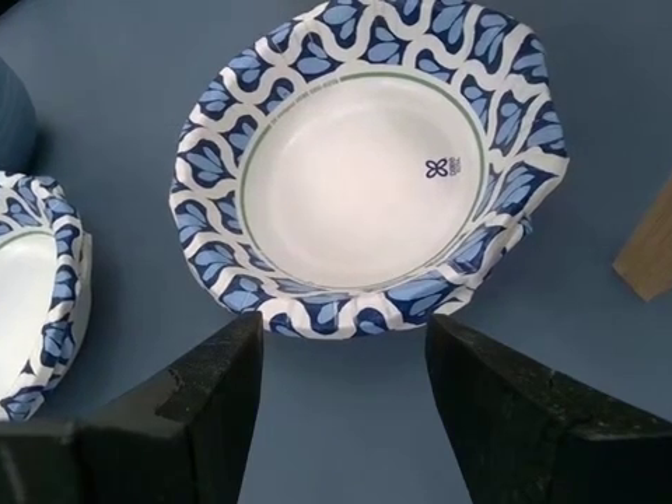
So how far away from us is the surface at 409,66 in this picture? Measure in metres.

0.253 metres.

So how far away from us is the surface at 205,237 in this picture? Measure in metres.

0.215 metres.

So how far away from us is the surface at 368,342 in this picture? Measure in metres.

0.225 metres.

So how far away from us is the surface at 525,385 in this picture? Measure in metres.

0.070 metres.

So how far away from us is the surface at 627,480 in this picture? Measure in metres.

0.048 metres.

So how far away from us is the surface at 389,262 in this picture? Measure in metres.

0.226 metres.

